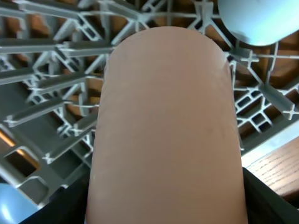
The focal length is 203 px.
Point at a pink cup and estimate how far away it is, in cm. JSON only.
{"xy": [168, 125], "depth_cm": 7.0}
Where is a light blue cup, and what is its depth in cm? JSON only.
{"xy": [271, 16], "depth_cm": 14.1}
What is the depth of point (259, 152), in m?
0.24
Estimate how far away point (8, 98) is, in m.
0.27
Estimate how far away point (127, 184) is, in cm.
6.5
